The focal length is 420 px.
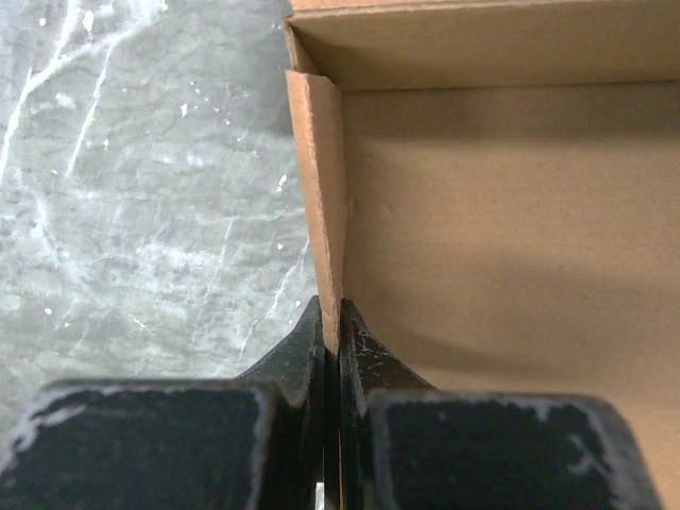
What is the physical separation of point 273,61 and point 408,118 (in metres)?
0.053

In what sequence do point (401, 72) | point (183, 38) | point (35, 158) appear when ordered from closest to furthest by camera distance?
point (401, 72) → point (183, 38) → point (35, 158)

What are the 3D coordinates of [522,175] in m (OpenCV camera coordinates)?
(0.065, -0.029, 0.146)

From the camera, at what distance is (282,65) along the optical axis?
14.9 centimetres

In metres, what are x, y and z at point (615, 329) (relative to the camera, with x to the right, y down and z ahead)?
(0.103, 0.027, 0.153)

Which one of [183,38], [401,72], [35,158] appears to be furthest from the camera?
[35,158]

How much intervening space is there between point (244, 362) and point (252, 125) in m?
0.101

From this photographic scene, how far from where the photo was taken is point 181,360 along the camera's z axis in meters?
0.191

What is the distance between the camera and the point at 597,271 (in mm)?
150

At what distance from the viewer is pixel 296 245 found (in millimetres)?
166

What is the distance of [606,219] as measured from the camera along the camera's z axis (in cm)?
14.6

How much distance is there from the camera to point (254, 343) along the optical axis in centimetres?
18.2

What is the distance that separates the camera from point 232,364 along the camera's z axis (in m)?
0.187

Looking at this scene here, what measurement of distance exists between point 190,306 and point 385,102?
117 millimetres

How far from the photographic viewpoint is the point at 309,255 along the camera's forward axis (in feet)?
0.545

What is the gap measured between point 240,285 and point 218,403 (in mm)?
145

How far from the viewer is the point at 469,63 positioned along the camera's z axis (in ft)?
0.398

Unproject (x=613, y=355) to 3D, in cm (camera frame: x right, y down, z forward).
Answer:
(10.4, 3.7, 15.5)

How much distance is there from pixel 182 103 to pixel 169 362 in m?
0.115

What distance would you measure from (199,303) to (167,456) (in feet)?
0.517

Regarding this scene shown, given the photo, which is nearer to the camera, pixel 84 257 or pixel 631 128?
pixel 631 128

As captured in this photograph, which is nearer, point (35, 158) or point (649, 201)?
point (649, 201)
